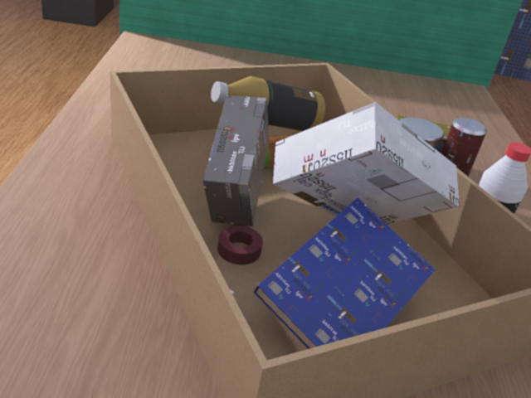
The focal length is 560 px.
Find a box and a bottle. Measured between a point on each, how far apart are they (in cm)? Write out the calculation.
Box: at (367, 167), depth ~ 64.6 cm
Bottle: at (280, 101), depth ~ 85.2 cm
Offset in the image plane ~ 14.6 cm
Depth offset = 85.2 - 64.6 = 20.6 cm
Straight-line distance = sqrt(offset in the image plane**2 + depth offset**2) = sqrt(14.6**2 + 20.6**2) = 25.2 cm
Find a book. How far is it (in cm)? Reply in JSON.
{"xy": [344, 279], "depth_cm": 64.4}
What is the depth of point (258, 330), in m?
0.643
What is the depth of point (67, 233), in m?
0.739
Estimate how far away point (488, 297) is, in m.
0.746
